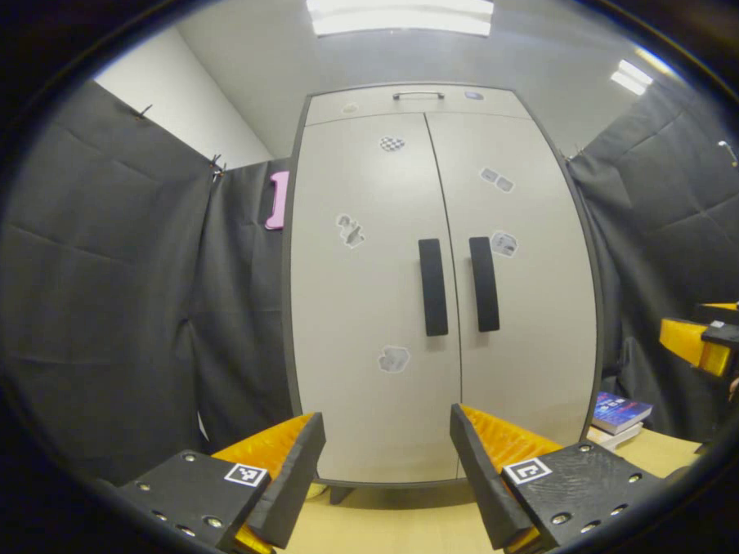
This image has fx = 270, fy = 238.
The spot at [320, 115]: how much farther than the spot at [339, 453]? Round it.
14 centimetres

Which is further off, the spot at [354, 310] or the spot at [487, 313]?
the spot at [354, 310]

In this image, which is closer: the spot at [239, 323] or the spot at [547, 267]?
the spot at [547, 267]

